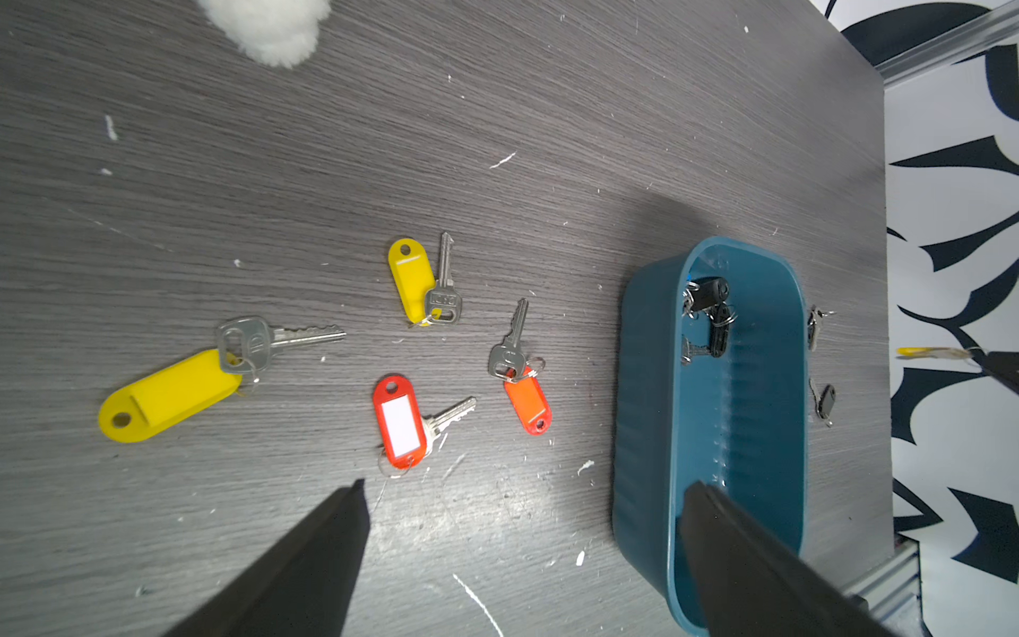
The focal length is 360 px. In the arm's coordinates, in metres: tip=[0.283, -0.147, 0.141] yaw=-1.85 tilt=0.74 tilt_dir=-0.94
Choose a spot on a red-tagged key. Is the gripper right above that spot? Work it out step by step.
Red-tagged key: at (398, 412)
Spot straight below the gripper: (411, 422)
Error right in the image ≈ -0.007 m
Error up in the image ≈ 0.006 m
Image right, in the arm's axes = (cos(yaw), sin(yaw)) = (cos(-1.85), sin(-1.85)) = (-0.276, -0.961)
Image up, in the arm's axes = (-sin(yaw), cos(yaw)) = (0.961, -0.276)
Move = error right × image right + error up × image up = -0.007 × (-0.276, -0.961) + 0.006 × (0.961, -0.276) = (0.008, 0.005) m
Goal = tip + move = (0.283, -0.147) + (0.008, 0.005) = (0.291, -0.142) m
Distance to move = √(0.008² + 0.005²) = 0.009 m
Lined up (within 0.02 m)? 0.009 < 0.02, so yes
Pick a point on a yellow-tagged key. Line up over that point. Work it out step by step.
Yellow-tagged key: at (171, 394)
Spot straight below the gripper: (411, 422)
Error right in the image ≈ -0.103 m
Error up in the image ≈ 0.021 m
Image right, in the arm's axes = (cos(yaw), sin(yaw)) = (cos(-1.85), sin(-1.85)) = (-0.276, -0.961)
Image up, in the arm's axes = (-sin(yaw), cos(yaw)) = (0.961, -0.276)
Move = error right × image right + error up × image up = -0.103 × (-0.276, -0.961) + 0.021 × (0.961, -0.276) = (0.049, 0.093) m
Goal = tip + move = (0.283, -0.147) + (0.049, 0.093) = (0.332, -0.054) m
Distance to move = √(0.049² + 0.093²) = 0.105 m
Lined up already (within 0.02 m)? 0.105 ≥ 0.02, so no
